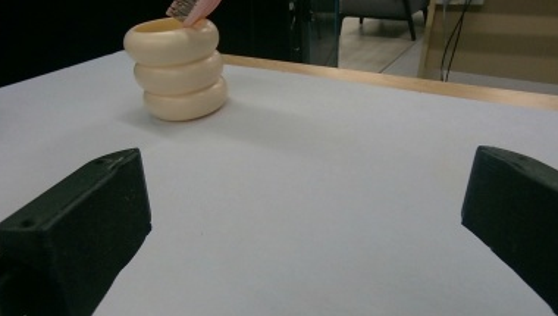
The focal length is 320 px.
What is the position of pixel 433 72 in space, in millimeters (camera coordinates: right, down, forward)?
(709, -389, 1451)

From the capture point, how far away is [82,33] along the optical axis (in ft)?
3.98

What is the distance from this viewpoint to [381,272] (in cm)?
18.7

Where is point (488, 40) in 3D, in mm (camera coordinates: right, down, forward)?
(833, -467, 1258)

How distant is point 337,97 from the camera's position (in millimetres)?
401

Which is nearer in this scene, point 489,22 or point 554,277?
point 554,277

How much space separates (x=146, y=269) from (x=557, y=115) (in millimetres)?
407

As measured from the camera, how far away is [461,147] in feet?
0.94

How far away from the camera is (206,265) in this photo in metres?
0.20

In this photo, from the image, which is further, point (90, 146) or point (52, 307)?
point (90, 146)

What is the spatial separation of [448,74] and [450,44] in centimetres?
12.5

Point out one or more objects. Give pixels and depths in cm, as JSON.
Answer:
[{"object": "cup", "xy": [176, 69], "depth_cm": 34.2}]

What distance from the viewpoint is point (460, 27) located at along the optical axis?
1.30 metres

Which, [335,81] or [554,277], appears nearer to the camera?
[554,277]

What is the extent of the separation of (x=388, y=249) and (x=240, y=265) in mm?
94

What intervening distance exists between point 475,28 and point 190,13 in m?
1.34

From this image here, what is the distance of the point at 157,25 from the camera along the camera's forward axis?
1.257 feet

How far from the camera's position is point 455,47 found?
1.34 metres
